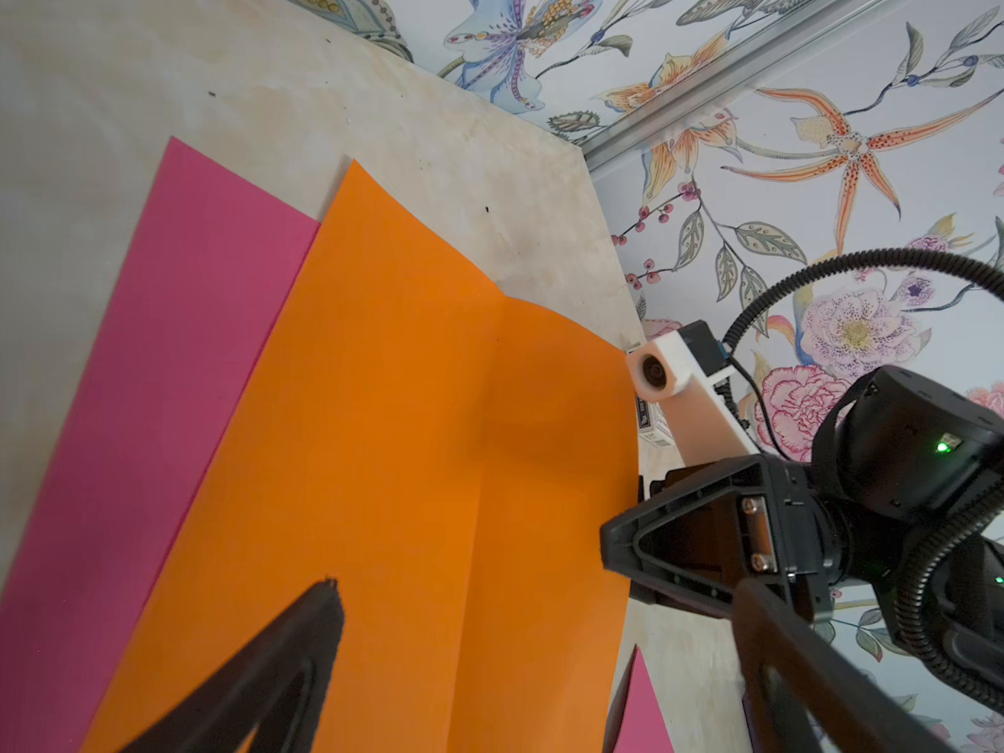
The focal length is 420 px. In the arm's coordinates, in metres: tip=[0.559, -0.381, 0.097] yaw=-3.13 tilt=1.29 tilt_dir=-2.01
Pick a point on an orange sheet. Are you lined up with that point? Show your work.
Orange sheet: at (425, 466)
Spot straight below the gripper: (331, 621)
Error right in the picture ≈ 0.027 m
Error up in the picture ≈ 0.056 m
Picture right, in the arm's axes = (cos(yaw), sin(yaw)) = (cos(-3.13), sin(-3.13)) = (-1.000, -0.012)
Picture up, in the arm's axes = (-sin(yaw), cos(yaw)) = (0.012, -1.000)
Move = error right * picture right + error up * picture up = 0.027 * (-1.000, -0.012) + 0.056 * (0.012, -1.000) = (-0.026, -0.056) m
Goal = tip + move = (0.559, -0.381) + (-0.026, -0.056) = (0.533, -0.437) m
Distance to move = sqrt((-0.026)^2 + (-0.056)^2) = 0.062 m
Lined up (within 0.02 m)? 0.062 >= 0.02, so no
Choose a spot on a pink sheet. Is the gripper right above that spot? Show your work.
Pink sheet: at (219, 246)
Spot straight below the gripper: (331, 621)
Error right in the picture ≈ -0.070 m
Error up in the picture ≈ 0.095 m
Picture right, in the arm's axes = (cos(yaw), sin(yaw)) = (cos(-3.13), sin(-3.13)) = (-1.000, -0.012)
Picture up, in the arm's axes = (-sin(yaw), cos(yaw)) = (0.012, -1.000)
Move = error right * picture right + error up * picture up = -0.070 * (-1.000, -0.012) + 0.095 * (0.012, -1.000) = (0.071, -0.094) m
Goal = tip + move = (0.559, -0.381) + (0.071, -0.094) = (0.630, -0.475) m
Distance to move = sqrt(0.071^2 + (-0.094)^2) = 0.118 m
Lined up (within 0.02 m)? 0.118 >= 0.02, so no
